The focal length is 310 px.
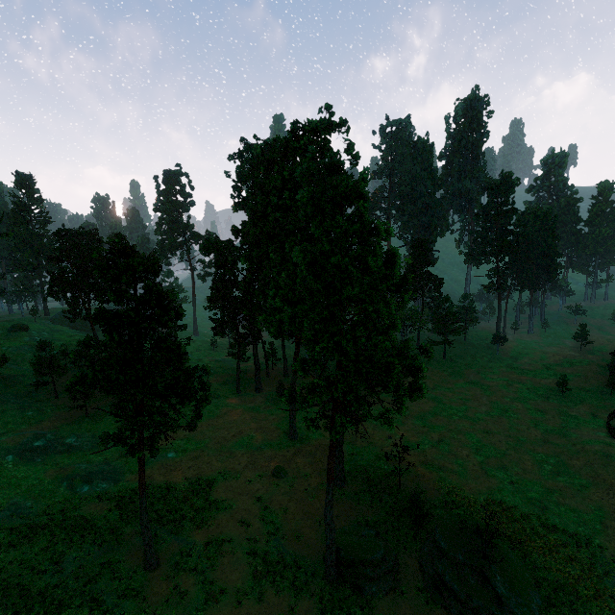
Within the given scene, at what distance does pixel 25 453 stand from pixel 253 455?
23434mm

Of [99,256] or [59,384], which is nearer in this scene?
[99,256]

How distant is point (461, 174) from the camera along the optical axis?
7962 centimetres

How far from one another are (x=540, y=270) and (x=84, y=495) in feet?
304

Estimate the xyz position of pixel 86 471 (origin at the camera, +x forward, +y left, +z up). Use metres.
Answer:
(31.09, 22.30, -16.57)

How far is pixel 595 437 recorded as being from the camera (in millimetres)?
37938

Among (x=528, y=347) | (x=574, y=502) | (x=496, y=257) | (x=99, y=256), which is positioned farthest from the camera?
(x=528, y=347)

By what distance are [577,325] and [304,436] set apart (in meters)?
80.8

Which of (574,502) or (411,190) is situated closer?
(574,502)

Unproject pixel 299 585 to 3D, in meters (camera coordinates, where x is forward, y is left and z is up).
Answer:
(22.95, 0.61, -20.77)

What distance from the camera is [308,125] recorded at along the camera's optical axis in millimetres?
25406

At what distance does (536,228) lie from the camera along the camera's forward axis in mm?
72625

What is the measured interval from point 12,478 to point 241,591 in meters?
24.4

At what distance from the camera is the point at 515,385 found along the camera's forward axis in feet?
178

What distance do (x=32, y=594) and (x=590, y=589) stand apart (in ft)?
126

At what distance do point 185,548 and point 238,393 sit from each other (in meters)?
29.3

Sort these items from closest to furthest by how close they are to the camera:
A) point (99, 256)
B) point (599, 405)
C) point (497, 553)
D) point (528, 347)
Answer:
1. point (99, 256)
2. point (497, 553)
3. point (599, 405)
4. point (528, 347)

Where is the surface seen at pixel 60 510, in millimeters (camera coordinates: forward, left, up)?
(27062, 21777, -17887)

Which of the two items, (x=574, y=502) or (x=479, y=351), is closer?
(x=574, y=502)

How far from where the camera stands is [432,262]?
203ft

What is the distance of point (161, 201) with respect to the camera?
73.4m

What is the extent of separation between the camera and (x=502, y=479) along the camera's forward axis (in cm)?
3291

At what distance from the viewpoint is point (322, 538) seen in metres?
27.1
